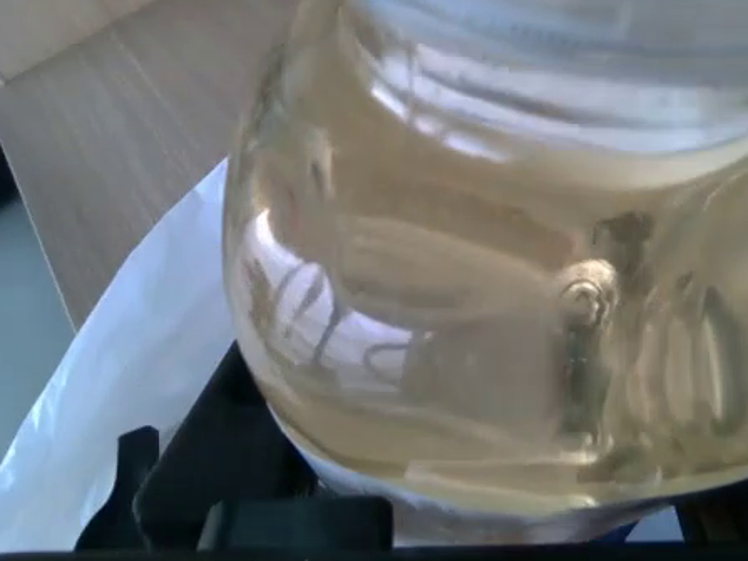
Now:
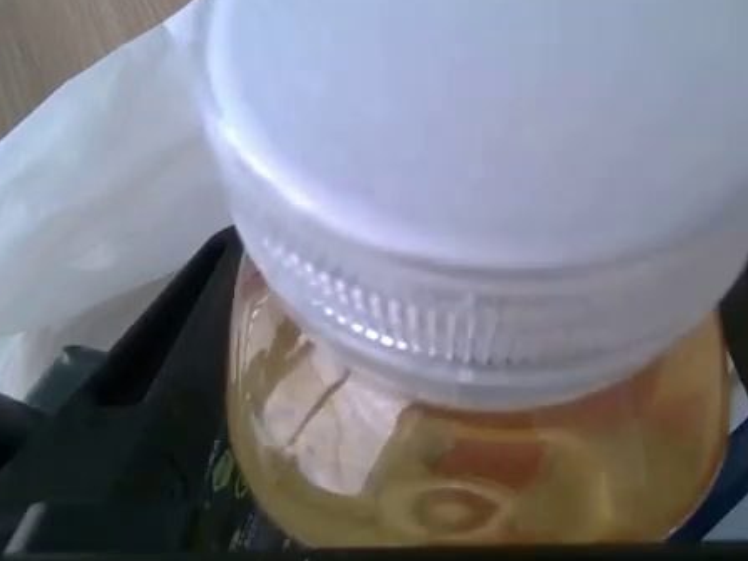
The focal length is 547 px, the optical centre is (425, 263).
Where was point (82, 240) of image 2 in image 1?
[158, 378]
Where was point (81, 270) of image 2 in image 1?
[160, 402]
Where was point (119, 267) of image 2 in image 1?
[187, 393]
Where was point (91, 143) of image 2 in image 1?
[156, 301]
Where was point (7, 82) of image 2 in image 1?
[65, 246]
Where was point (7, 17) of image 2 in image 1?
[55, 189]
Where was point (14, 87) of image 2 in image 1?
[71, 250]
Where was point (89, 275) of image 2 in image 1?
[166, 404]
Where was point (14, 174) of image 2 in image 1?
[105, 338]
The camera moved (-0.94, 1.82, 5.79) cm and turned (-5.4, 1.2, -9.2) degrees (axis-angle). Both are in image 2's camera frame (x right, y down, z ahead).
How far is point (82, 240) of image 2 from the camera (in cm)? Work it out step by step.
In image 1: (158, 378)
Lens distortion: small
Corrected for the turn = (158, 378) rotated by (5.4, -1.2, 9.2) degrees = (136, 281)
Shift in x = 136 − 82 = 54 px
Pixels from centre = 136 − 425 = -289 px
Depth = (focal length × move right − pixels from centre × move ahead) ÷ shift = (547 × (-0.94) − (-289) × 5.79) ÷ 54 = (-514.18 − (-1673.31)) ÷ 54 = 1159.13 ÷ 54 = 21.5 cm
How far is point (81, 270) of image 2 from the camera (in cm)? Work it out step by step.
In image 1: (160, 402)
Lens distortion: small
Corrected for the turn = (160, 402) rotated by (5.4, -1.2, 9.2) degrees = (135, 305)
Shift in x = 135 − 81 = 54 px
Pixels from centre = 135 − 425 = -290 px
Depth = (focal length × move right − pixels from centre × move ahead) ÷ shift = (547 × (-0.94) − (-290) × 5.79) ÷ 54 = (-514.18 − (-1679.1)) ÷ 54 = 1164.92 ÷ 54 = 21.6 cm
